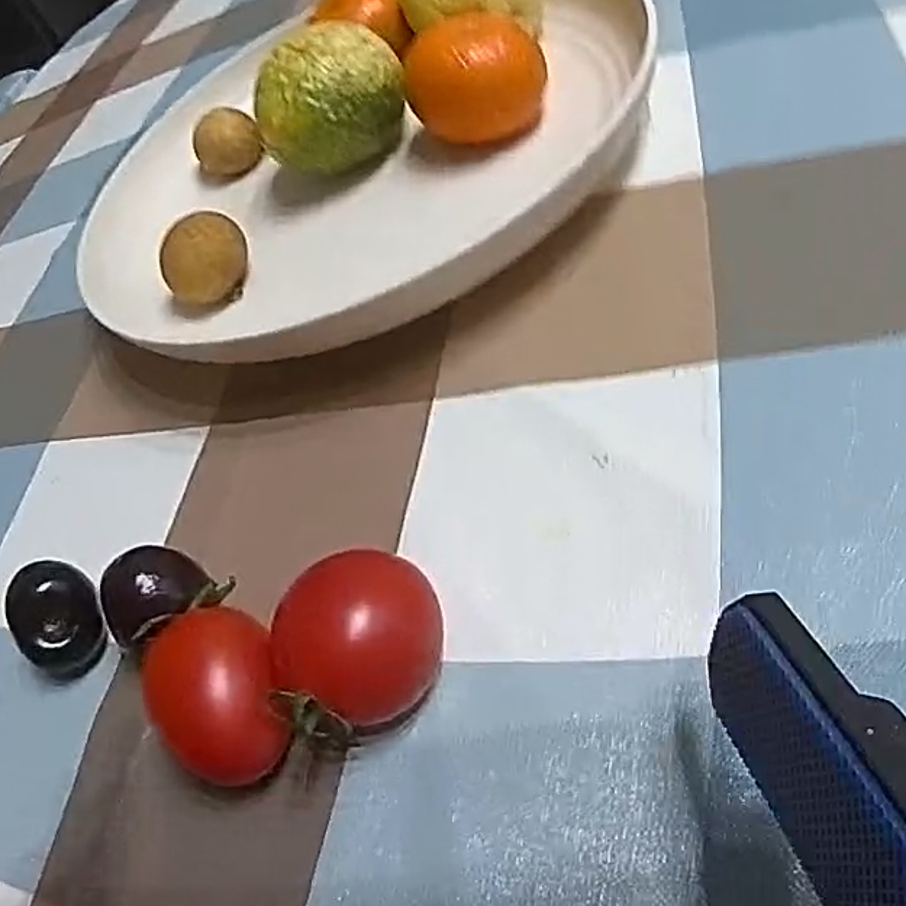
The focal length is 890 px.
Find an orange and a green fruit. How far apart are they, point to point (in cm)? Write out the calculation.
Orange: pixel (468, 71), depth: about 24.2 cm
Green fruit: pixel (332, 97), depth: about 25.9 cm
Gap across the image: about 3.9 cm
Depth gap = 25.9 - 24.2 = 1.7 cm
Straight-line distance = sqrt(gap across the image^2 + depth gap^2) = sqrt(3.9^2 + 1.7^2) = 4.3 cm
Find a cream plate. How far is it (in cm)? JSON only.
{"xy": [357, 254], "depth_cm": 25.7}
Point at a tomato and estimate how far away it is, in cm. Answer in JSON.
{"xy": [212, 712], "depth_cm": 14.7}
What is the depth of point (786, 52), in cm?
23.3
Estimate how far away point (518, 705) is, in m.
0.15
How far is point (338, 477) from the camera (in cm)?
20.5
